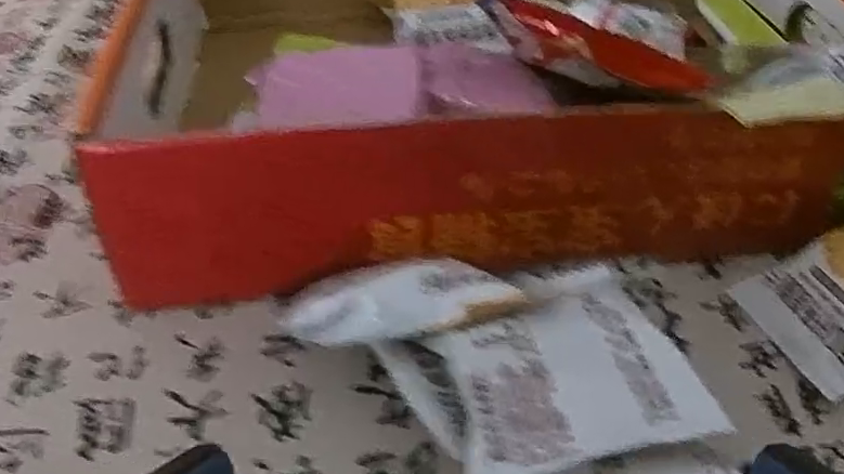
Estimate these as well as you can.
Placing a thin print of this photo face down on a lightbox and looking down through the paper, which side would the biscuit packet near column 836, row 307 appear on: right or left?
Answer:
Left.
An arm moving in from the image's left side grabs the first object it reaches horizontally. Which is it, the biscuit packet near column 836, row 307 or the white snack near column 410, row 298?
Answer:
The white snack.
